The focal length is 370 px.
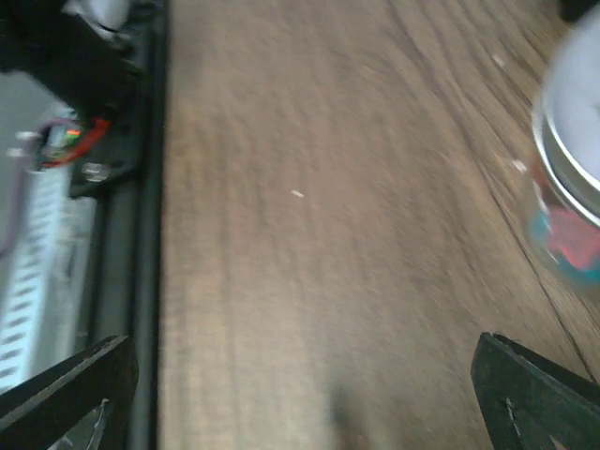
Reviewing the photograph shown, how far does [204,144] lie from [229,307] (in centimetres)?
12.3

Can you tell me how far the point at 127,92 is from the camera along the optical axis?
0.295 m

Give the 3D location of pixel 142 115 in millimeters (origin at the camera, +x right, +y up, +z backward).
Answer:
(-123, 87, -288)

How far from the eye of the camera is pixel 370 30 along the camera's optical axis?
9.59 inches

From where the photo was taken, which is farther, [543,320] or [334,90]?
[334,90]

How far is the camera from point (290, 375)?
0.527 feet

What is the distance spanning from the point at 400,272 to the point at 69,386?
130 mm

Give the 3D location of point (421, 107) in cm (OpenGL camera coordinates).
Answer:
(6.7, 6.4, -19.9)

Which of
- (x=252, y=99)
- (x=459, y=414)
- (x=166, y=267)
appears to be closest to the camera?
(x=459, y=414)

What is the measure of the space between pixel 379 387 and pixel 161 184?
0.193 m

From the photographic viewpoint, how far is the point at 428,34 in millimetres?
221

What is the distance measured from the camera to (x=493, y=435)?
0.283 ft

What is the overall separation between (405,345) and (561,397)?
0.286ft

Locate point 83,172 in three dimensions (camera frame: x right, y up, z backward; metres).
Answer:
(-0.165, 0.041, -0.279)

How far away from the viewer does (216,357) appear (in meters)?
0.178

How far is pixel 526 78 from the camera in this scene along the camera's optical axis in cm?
18.2

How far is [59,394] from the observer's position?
0.217ft

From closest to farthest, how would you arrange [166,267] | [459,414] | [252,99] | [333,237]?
[459,414] → [333,237] → [166,267] → [252,99]

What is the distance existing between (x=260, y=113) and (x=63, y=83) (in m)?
0.148

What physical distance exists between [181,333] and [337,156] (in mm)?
128

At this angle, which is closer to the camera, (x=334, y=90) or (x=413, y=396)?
(x=413, y=396)

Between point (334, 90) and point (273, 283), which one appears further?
point (334, 90)

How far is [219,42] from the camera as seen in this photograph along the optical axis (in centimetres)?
31.0
